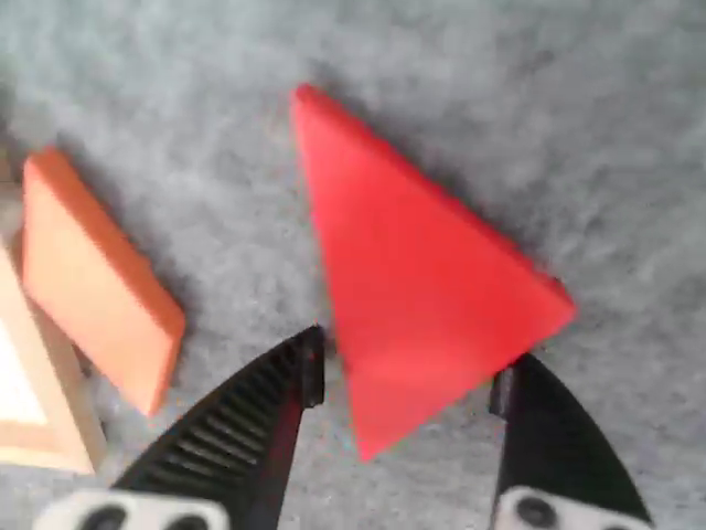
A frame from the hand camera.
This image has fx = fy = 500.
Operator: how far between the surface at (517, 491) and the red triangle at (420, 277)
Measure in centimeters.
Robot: 4 centimeters
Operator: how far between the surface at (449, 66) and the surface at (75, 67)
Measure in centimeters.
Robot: 7 centimeters
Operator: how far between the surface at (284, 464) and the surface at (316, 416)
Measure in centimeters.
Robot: 4 centimeters
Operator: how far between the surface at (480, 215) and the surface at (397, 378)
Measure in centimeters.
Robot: 4 centimeters
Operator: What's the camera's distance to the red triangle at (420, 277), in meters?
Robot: 0.10 meters
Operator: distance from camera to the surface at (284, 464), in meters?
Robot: 0.10 meters
